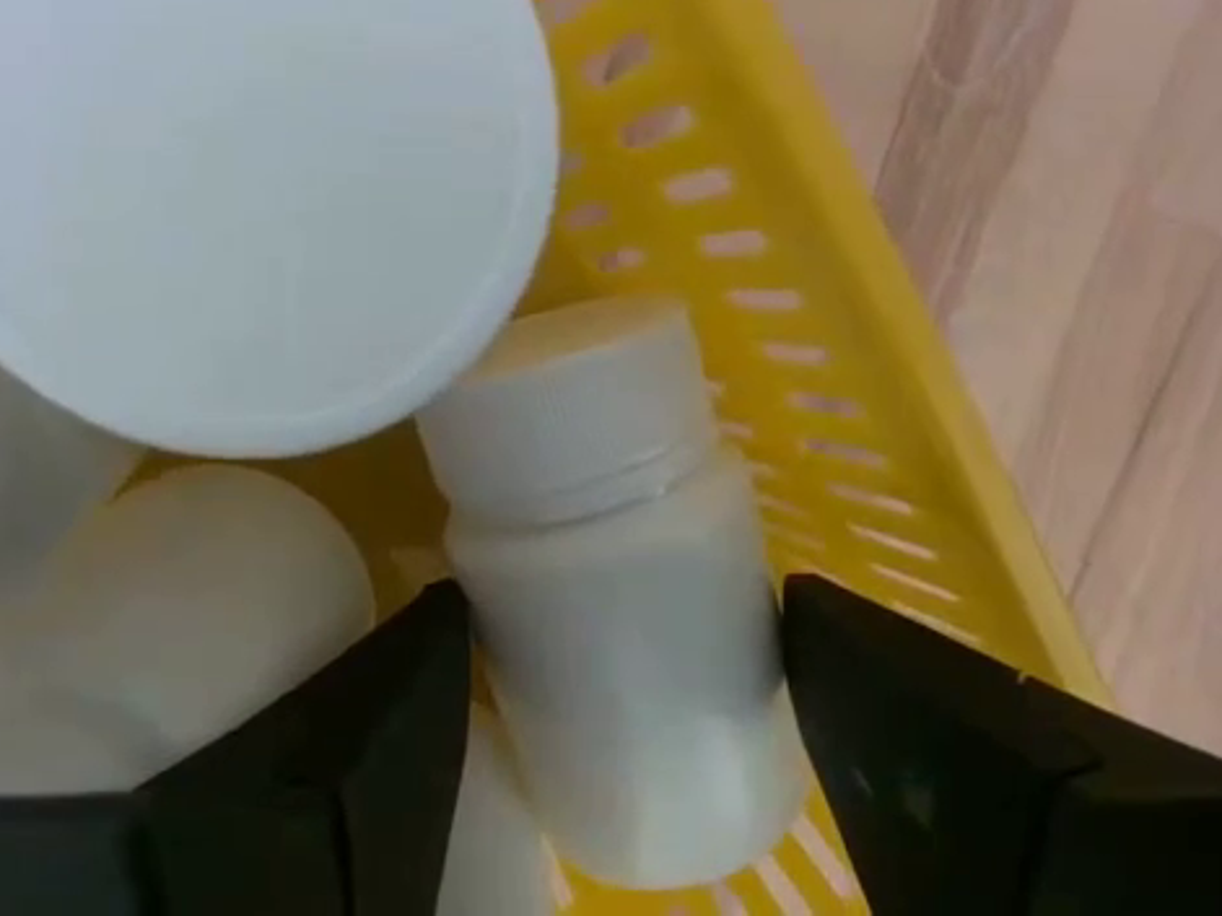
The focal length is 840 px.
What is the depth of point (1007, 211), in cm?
13.1
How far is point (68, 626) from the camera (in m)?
0.073
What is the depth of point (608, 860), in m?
0.099
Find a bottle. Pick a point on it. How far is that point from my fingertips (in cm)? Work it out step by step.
Where the fingertips would meet: at (618, 603), depth ≈ 11.0 cm
Bottle: at (605, 543), depth ≈ 8.6 cm
Ahead = object depth - fingertip depth = 8.6 - 11.0 = -2.4 cm
Right of the fingertips ≈ -0.3 cm
Down from the fingertips ≈ -1.0 cm
Distance = √(ahead² + right² + down²) = √((-2.4)² + (-0.3)² + (-1.0)²) = 2.6 cm
